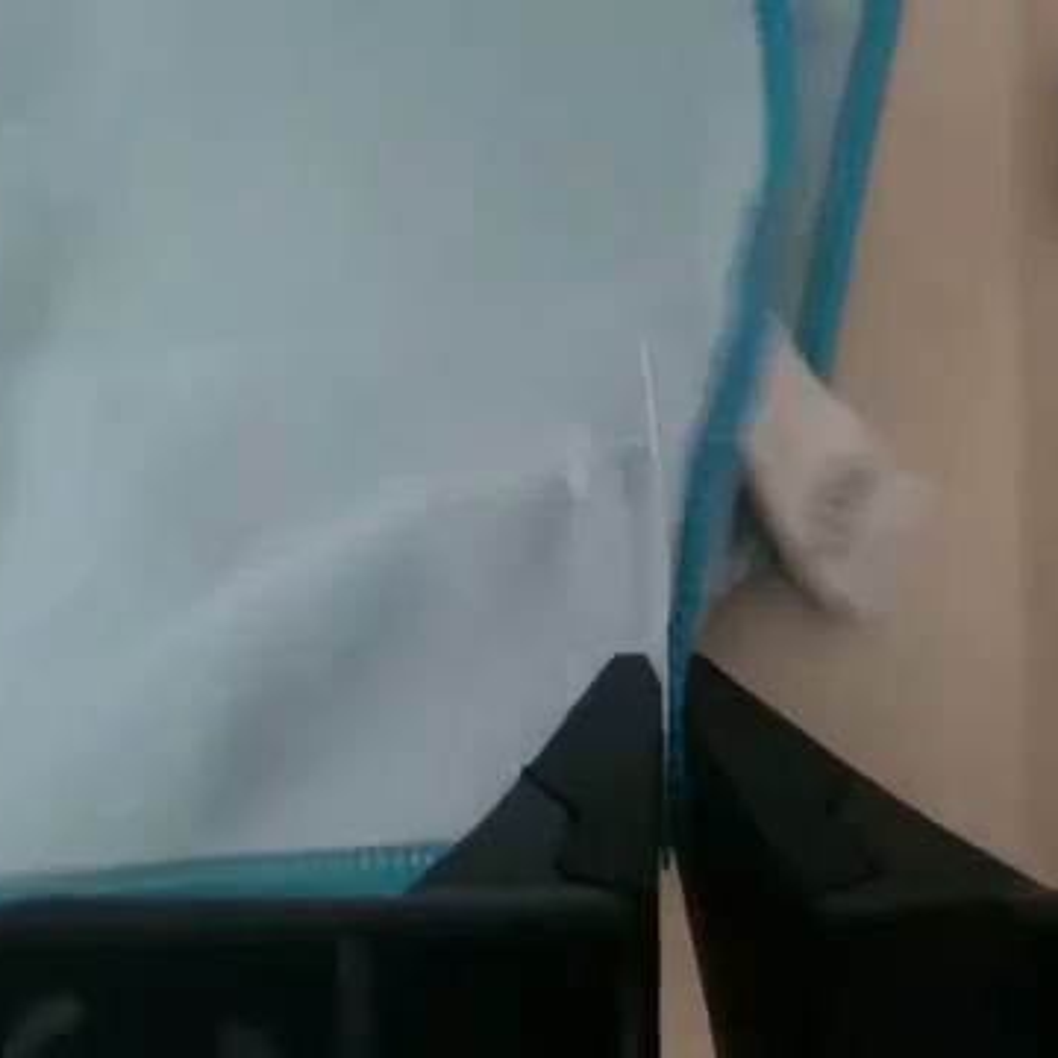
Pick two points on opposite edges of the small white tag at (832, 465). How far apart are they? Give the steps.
Physical size ≈ 2.3 cm
Edges: (764, 527), (873, 429)
Apparent size = √((873 - 764)² + (527 - 429)²) = 147 px
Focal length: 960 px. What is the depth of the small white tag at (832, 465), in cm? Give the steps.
Distance from the camera = focal length × physical size / apparent size = 960 × 2.3 / 147 = 15.0 cm
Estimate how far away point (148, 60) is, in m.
0.20
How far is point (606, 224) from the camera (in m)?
0.17
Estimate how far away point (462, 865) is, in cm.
6.1
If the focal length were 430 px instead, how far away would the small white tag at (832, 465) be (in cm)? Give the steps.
Distance from the camera = focal length × physical size / apparent size = 430 × 2.3 / 147 = 6.7 cm
